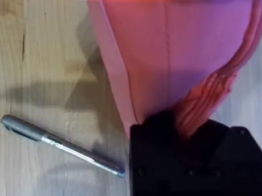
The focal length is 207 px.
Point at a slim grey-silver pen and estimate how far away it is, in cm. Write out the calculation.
Position in the image: (62, 145)
Opposite edges: (1, 118), (125, 172)
Apparent size = √((125 - 1)² + (172 - 118)²) = 135 px
Physical size ≈ 14.5 cm
Distance = focal length × physical size / apparent size = 207 × 14.5 / 135 = 22.2 cm
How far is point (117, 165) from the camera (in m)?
0.238
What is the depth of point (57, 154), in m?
0.229
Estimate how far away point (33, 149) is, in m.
0.225
